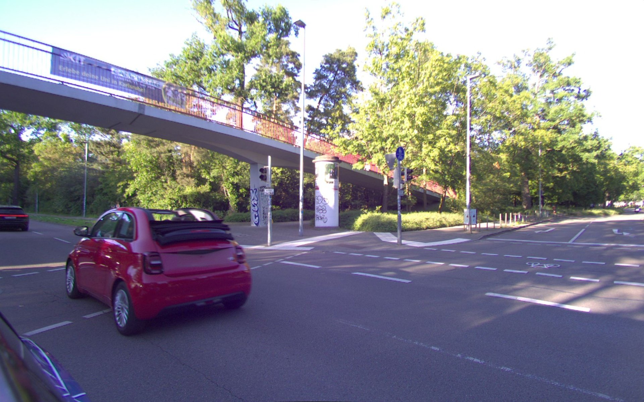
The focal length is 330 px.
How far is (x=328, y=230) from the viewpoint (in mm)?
18415

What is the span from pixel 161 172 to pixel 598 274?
115ft

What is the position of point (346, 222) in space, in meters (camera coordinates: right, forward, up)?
(1.76, 20.06, -1.35)

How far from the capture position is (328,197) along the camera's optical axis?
60.6 ft

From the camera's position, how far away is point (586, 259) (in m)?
9.72

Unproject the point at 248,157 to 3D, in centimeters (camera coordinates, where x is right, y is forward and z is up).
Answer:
(-410, 2006, 246)

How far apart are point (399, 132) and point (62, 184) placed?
140 ft

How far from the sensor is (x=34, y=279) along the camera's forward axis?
22.3 ft

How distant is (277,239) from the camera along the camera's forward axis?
1510cm

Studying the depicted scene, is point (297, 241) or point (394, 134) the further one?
point (394, 134)

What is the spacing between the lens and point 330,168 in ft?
61.1

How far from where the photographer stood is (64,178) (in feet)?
138

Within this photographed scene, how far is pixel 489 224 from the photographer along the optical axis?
2445 centimetres

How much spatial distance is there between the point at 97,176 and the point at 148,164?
1796 centimetres

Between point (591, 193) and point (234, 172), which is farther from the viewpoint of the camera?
point (591, 193)

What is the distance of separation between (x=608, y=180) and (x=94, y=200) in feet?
264

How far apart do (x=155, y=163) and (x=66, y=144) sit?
3430cm

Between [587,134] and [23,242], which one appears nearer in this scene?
[23,242]

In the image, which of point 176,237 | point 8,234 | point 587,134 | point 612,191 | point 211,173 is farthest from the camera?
point 612,191

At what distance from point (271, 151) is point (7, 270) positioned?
14.1m

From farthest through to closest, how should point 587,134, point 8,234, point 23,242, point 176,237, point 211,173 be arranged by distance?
1. point 587,134
2. point 211,173
3. point 8,234
4. point 23,242
5. point 176,237

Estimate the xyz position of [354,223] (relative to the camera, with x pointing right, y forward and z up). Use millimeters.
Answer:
(2154, 19356, -1350)

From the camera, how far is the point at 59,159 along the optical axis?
48331 mm
